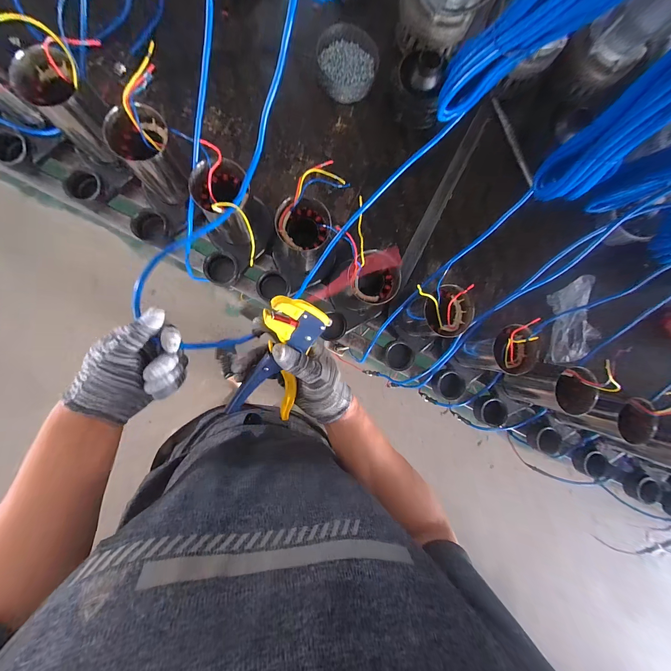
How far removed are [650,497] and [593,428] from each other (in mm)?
324

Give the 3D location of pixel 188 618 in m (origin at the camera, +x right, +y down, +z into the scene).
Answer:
(-0.088, 0.169, 0.169)

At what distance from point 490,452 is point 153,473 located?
1.668m

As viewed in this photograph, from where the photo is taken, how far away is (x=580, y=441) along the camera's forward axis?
0.677 m

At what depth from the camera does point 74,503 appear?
30.4cm

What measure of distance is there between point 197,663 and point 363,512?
15.8 cm

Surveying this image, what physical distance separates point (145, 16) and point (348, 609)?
101.6 cm

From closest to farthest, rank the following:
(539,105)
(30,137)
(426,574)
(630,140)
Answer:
(426,574)
(630,140)
(30,137)
(539,105)

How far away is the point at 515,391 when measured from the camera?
64.1cm

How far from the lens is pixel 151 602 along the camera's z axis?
17.7cm

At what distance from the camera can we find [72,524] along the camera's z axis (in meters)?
0.304

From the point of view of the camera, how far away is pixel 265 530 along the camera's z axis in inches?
9.48

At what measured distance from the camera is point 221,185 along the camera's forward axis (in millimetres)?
489

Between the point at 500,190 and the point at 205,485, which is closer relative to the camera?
the point at 205,485

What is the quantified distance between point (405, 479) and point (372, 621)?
0.723 feet

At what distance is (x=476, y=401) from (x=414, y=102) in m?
0.682

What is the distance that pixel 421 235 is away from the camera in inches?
26.19

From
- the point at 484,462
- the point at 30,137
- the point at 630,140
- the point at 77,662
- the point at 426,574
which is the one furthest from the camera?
the point at 484,462

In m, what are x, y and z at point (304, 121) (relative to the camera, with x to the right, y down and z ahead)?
(-0.069, -0.476, 0.627)

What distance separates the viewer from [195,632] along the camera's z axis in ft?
0.532

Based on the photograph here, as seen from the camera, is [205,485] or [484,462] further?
[484,462]

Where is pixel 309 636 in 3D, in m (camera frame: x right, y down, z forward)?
(-0.015, 0.179, 0.168)

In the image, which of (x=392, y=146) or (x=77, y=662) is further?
(x=392, y=146)
